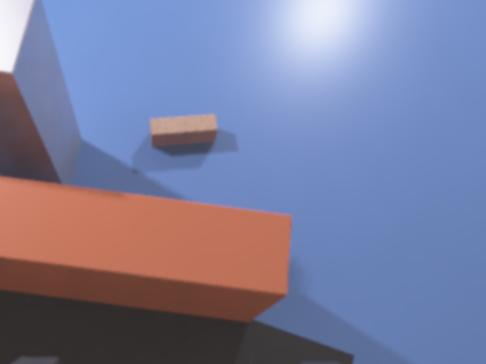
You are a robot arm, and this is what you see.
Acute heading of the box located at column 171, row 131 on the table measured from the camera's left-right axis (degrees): 8 deg
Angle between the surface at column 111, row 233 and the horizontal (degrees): 0 deg
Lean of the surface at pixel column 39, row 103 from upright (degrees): 0 deg
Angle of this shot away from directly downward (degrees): 21 deg
